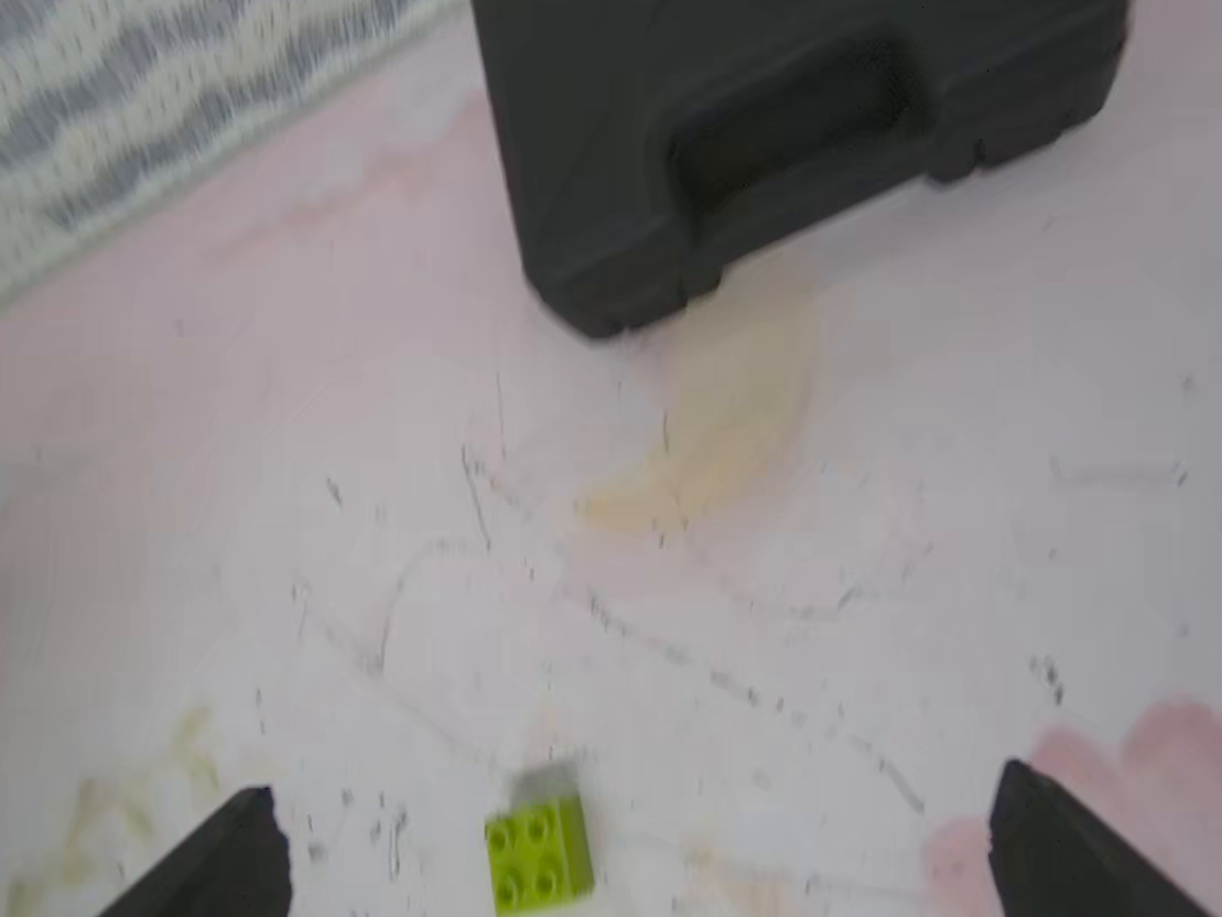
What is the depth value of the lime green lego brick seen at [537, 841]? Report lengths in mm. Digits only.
271

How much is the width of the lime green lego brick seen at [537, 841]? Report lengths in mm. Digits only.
37

